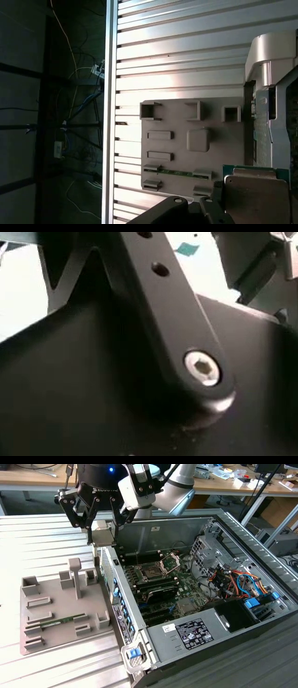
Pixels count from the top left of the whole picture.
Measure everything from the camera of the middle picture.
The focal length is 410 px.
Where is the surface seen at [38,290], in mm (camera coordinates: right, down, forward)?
(-106, -52, 394)

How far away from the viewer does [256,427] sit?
8.2 centimetres

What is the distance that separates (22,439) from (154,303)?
0.119ft

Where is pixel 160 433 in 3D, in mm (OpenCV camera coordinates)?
(2, 16, 73)

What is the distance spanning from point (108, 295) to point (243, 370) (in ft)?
0.11

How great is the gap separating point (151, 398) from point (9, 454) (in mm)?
26

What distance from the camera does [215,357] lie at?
0.08 metres

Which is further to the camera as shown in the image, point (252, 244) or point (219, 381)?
point (252, 244)

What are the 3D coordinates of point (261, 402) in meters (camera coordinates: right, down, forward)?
(0.024, 0.013, 0.087)

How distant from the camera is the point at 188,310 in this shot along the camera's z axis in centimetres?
8.6

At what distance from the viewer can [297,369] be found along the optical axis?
9.5cm

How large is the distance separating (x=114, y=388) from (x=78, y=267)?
1.85 inches

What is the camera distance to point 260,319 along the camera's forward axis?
0.351ft

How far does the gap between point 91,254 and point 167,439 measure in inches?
2.08

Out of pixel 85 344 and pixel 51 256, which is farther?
pixel 51 256

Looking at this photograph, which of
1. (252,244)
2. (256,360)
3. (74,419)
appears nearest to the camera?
(74,419)

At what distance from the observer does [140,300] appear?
82 mm

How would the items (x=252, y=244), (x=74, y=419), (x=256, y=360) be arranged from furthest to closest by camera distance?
(x=252, y=244) → (x=256, y=360) → (x=74, y=419)

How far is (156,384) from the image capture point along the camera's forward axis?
74mm

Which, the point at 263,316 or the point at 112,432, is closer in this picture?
the point at 112,432

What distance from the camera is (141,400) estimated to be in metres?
0.08

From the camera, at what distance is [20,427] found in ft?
0.21
